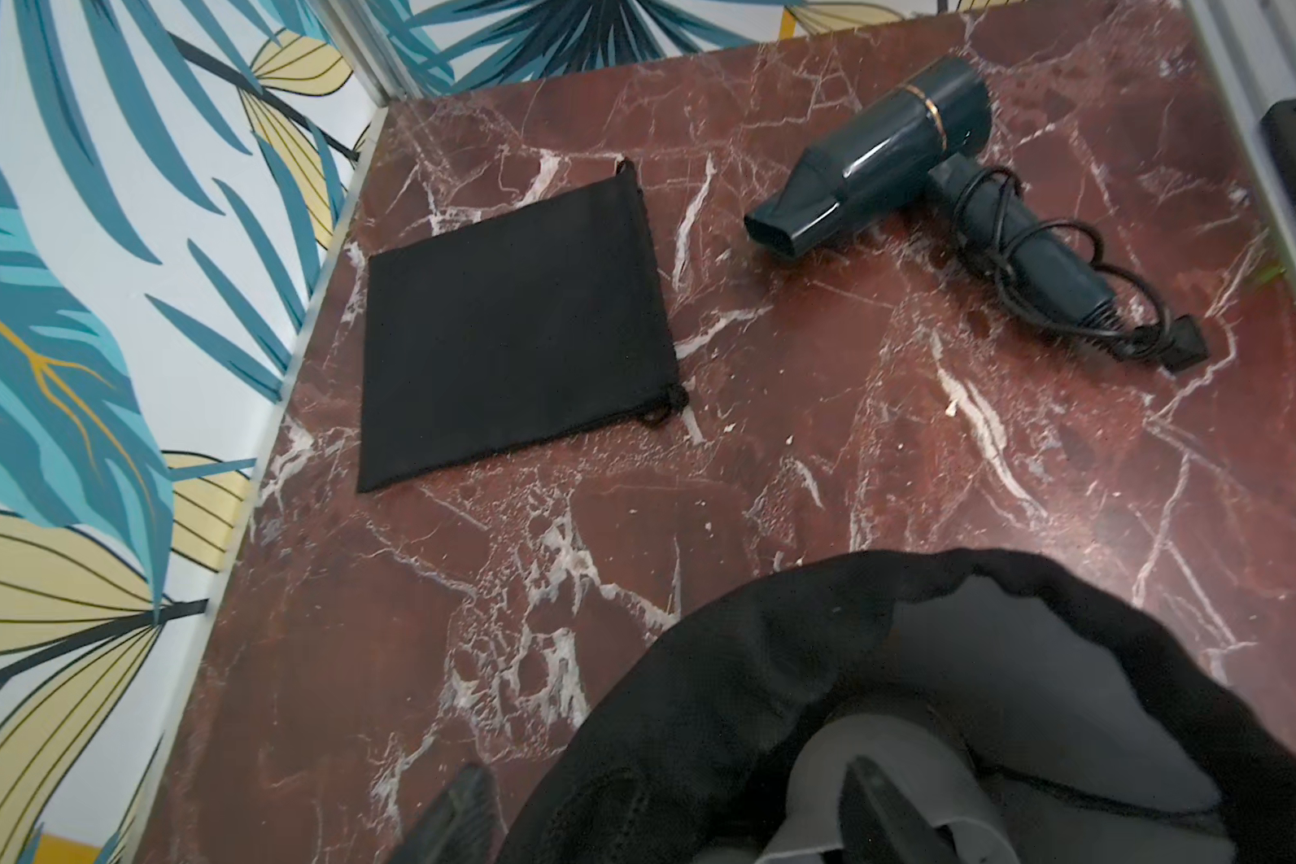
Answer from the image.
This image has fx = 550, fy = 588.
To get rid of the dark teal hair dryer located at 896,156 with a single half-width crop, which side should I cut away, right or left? right
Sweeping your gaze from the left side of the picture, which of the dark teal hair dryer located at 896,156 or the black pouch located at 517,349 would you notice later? the dark teal hair dryer
